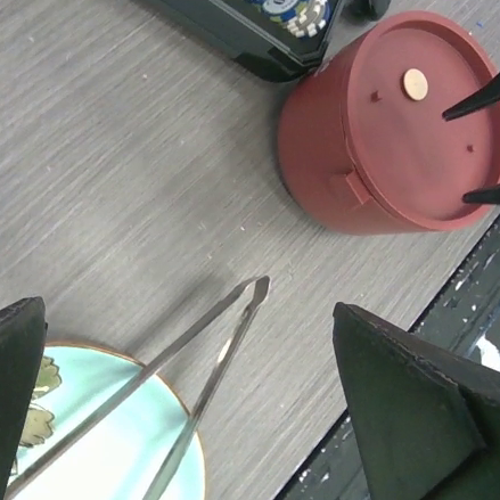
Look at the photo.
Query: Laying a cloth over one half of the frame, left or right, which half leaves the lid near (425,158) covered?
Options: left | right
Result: right
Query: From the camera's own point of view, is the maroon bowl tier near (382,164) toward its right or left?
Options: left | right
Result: right
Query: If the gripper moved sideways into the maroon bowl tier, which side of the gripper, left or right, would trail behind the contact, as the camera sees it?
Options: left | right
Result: left
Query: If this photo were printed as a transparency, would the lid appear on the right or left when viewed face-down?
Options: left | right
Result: left
